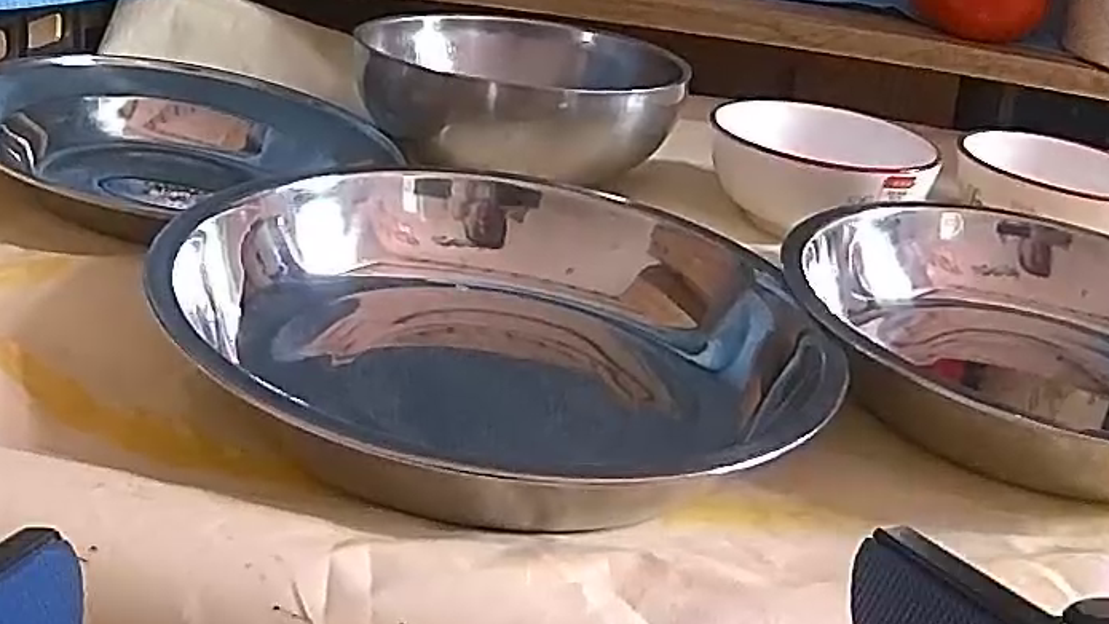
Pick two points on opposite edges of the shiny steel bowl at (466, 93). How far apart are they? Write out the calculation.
True span ≈ 11.0 cm
Opposite edges: (362, 75), (673, 118)
Span in pixels = √((673 - 362)² + (118 - 75)²) = 314 px
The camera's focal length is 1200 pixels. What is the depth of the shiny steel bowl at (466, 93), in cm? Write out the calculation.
Depth = focal length × true span / span in pixels = 1200 × 11.0 / 314 = 42.0 cm
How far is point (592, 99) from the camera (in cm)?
39.4
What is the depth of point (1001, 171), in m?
0.407
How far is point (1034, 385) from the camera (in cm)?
31.0
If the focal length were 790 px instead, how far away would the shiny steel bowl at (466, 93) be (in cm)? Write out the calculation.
Depth = focal length × true span / span in pixels = 790 × 11.0 / 314 = 27.7 cm
